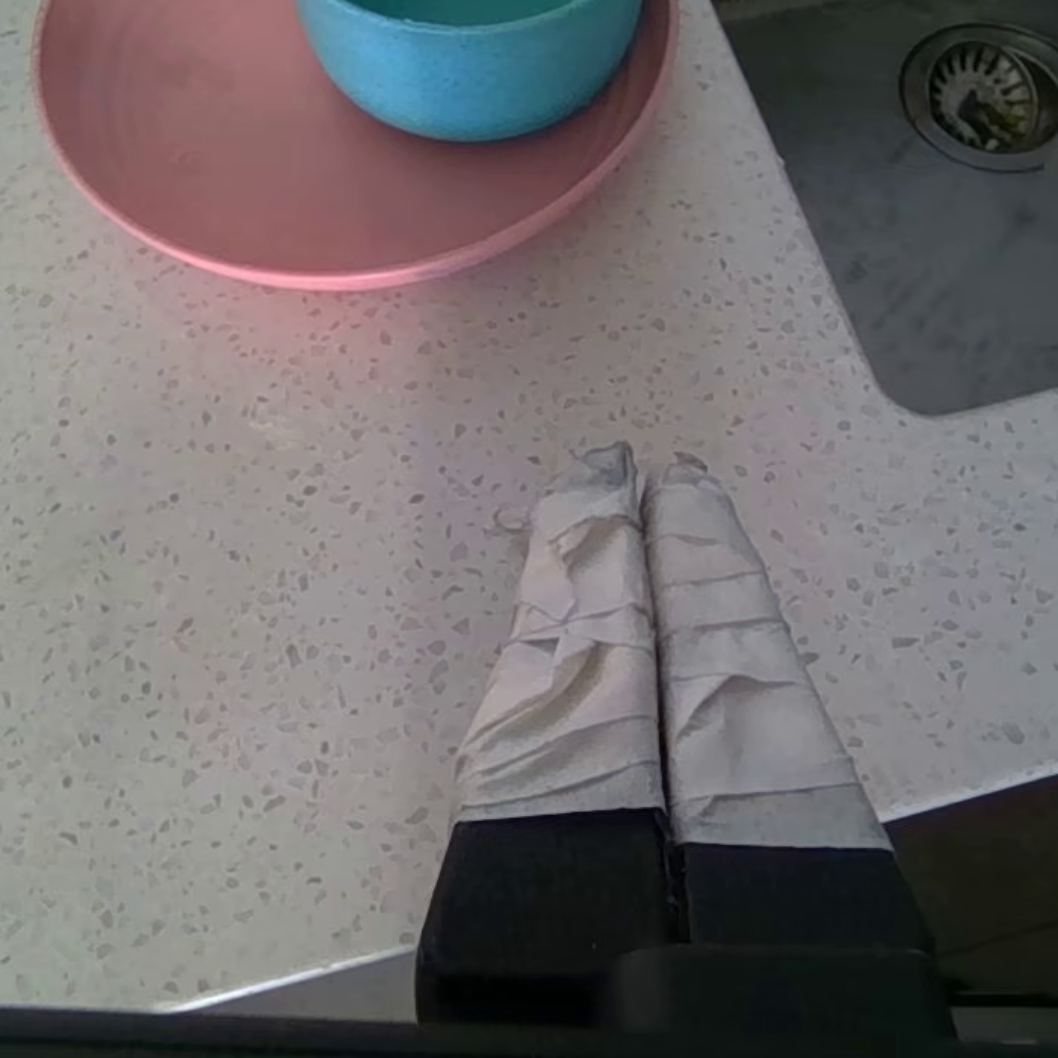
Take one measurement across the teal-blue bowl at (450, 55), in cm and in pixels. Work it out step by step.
True size ≈ 9.3 cm
Endpoints: (316, 55), (626, 55)
Size in the image = 626 − 316 = 310 px
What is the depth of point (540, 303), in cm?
30.0
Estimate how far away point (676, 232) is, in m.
0.308
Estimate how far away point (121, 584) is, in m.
0.274
